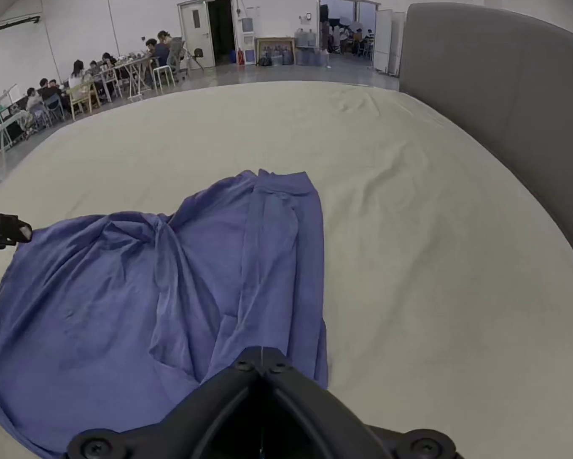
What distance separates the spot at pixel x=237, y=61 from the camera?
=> 5.437 m.
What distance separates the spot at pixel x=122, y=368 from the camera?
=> 0.163 m.
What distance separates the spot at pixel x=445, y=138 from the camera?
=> 0.593 m.
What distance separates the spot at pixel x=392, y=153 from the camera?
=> 0.476 m.
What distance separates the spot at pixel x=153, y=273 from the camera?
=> 0.241 m.
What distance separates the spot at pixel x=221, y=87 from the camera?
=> 0.967 m.
